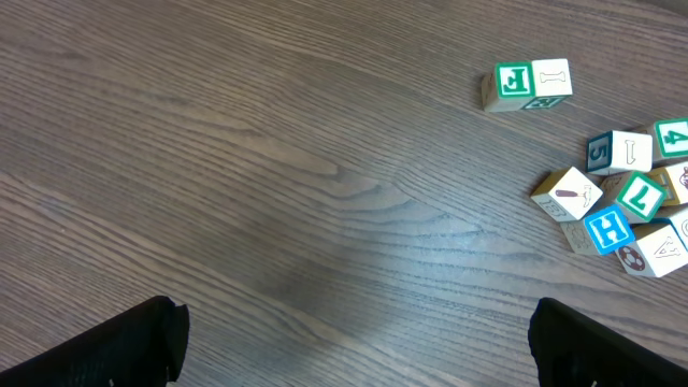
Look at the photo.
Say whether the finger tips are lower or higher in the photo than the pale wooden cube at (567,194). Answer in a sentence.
The finger tips are lower in the photo.
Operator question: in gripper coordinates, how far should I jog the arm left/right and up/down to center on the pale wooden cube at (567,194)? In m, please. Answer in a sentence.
Move 0.170 meters right and 0.044 meters down.
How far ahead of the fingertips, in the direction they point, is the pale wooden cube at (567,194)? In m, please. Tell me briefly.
About 0.168 meters.
